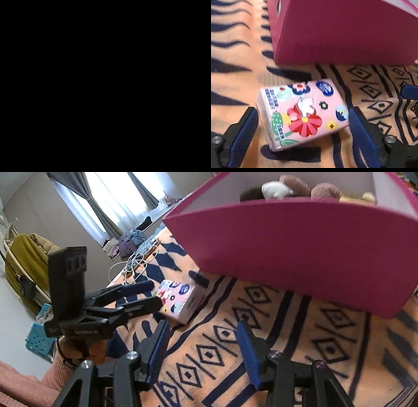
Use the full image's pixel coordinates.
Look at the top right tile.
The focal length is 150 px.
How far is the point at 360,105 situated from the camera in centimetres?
17.7

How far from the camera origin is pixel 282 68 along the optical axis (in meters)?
0.171

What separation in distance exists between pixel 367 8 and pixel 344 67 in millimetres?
92

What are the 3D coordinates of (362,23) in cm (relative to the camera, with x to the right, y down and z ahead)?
(5.3, -6.4, 15.1)

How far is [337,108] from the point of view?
0.133 metres

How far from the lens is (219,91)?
0.416ft

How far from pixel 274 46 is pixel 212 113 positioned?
3.96 inches

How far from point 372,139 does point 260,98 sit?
87 mm

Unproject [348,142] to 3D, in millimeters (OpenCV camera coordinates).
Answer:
(34, 59, 143)

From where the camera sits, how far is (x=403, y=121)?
188 millimetres

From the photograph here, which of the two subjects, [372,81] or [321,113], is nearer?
[321,113]

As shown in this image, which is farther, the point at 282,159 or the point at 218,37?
the point at 218,37

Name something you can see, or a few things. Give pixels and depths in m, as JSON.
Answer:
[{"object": "magenta box", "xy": [342, 23], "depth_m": 0.146}, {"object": "pink tissue pack", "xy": [303, 114], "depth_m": 0.118}]

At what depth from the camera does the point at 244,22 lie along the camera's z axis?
183 millimetres

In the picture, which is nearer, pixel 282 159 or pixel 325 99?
pixel 282 159

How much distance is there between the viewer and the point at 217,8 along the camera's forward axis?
0.193 meters

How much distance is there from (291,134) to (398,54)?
22.2 cm

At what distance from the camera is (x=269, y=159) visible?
110 millimetres
